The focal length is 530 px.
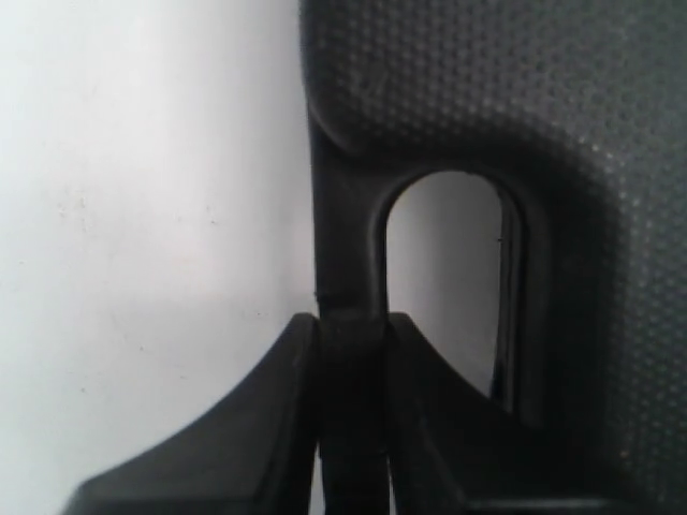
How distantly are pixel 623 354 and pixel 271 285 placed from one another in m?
0.106

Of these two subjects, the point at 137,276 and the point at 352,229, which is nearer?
the point at 352,229

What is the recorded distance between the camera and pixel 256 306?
16.7cm

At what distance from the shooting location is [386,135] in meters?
0.078

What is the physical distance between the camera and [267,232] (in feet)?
0.532

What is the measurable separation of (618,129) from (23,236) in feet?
0.586

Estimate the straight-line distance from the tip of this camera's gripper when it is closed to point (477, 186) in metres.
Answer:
0.066

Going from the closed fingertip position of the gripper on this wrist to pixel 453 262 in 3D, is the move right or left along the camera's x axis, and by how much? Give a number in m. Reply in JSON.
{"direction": "right", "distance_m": 0.031}

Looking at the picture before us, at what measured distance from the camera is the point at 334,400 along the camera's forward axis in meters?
0.109

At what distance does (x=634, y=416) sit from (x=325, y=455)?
2.37 inches

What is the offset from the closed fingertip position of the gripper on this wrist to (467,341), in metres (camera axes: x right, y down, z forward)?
(0.036, -0.002, 0.037)

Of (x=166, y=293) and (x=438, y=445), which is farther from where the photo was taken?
(x=166, y=293)

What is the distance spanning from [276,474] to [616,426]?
0.058 metres

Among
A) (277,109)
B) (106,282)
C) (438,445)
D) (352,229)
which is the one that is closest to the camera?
(438,445)

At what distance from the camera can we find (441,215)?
0.152 m

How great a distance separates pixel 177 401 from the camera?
7.03 inches

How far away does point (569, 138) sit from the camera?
0.242 feet

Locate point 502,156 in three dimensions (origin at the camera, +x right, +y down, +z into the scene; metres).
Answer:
(0.023, -0.012, 0.077)

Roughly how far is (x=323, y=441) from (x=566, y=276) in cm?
5.9

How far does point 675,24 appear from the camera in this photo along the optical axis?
0.068 meters

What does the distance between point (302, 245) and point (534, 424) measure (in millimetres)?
86

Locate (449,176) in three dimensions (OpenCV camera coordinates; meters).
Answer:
(0.030, -0.017, 0.150)

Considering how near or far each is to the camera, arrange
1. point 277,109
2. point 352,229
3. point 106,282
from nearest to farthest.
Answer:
point 352,229 → point 277,109 → point 106,282

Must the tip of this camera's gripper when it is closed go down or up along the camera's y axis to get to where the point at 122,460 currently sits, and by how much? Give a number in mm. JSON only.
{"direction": "down", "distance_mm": 45}

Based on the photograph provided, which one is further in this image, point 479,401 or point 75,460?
point 75,460

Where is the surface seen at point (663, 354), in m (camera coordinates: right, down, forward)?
(0.048, 0.018, 0.080)

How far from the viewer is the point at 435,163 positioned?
8.2 cm
